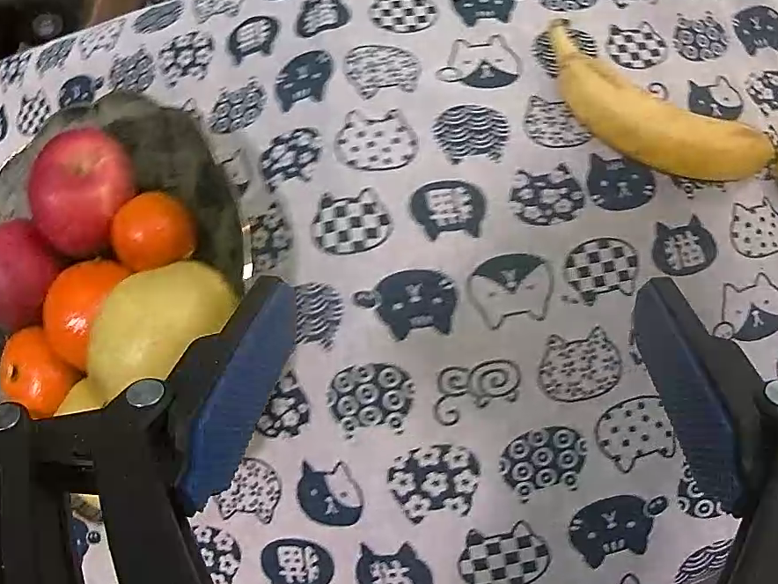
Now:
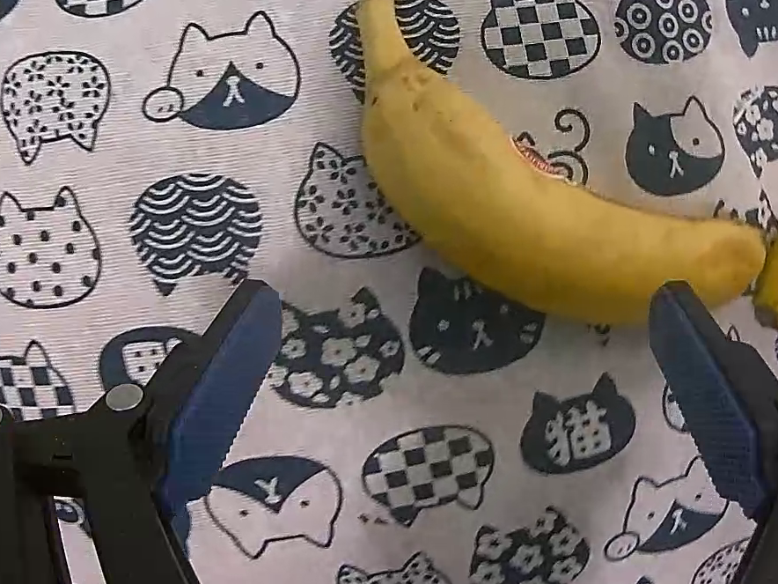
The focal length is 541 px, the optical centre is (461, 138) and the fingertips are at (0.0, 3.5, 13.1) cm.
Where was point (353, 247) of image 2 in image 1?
[555, 142]
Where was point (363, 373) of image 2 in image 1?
[564, 208]
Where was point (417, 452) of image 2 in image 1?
[595, 254]
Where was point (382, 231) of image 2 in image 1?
[569, 135]
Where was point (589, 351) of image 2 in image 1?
[683, 201]
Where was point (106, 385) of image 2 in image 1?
[413, 213]
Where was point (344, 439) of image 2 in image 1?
[554, 244]
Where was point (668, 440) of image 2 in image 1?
[738, 261]
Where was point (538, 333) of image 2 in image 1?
[653, 190]
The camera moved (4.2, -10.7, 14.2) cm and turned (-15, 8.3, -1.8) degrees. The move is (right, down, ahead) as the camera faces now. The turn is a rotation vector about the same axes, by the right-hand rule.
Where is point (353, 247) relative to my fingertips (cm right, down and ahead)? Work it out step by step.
Match in image 1: (555, 142)
Lens distortion: small
Corrected for the turn = (555, 142) rotated by (15, -8.3, 1.8) degrees = (479, 0)
Shift in y = 0 - 247 = -247 px
Pixels from centre = 0 - 138 = -138 px
Depth = (focal length * move down - pixels from centre * move ahead) / shift = (541 * (-10.7) - (-138) * 14.2) / (-247) = (-5788.7 - (-1959.6)) / (-247) = -3829.1 / (-247) = 15.5 cm
Right of the camera = (x - centre x) * depth / focal length = (353 - 461) * 15.5 / 541 = -3.1 cm
Down from the camera = (y - centre y) * depth / focal length = (247 - 138) * 15.5 / 541 = 3.1 cm
From the fingertips = (right, down, depth) - fingertips = (-3.1, 3.1, 15.5) - (0.0, 3.5, 13.1) = (-3.1, -0.4, 2.4) cm
Between the fingers? no
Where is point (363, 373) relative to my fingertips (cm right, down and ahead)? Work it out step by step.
Match in image 1: (564, 208)
Lens distortion: large, but it has little effect on this depth
Corrected for the turn = (564, 208) rotated by (15, -8.3, 1.8) degrees = (484, 67)
Shift in y = 67 - 373 = -306 px
Pixels from centre = 67 - 138 = -71 px
Depth = (focal length * move down - pixels from centre * move ahead) / shift = (541 * (-10.7) - (-71) * 14.2) / (-306) = (-5788.7 - (-1008.2)) / (-306) = -4780.5 / (-306) = 15.6 cm
Right of the camera: about -3.1 cm
Down from the camera: about 7.3 cm
From the fingertips = (right, down, depth) - fingertips = (-3.1, 7.3, 15.6) - (0.0, 3.5, 13.1) = (-3.1, 3.8, 2.5) cm
Between the fingers? no
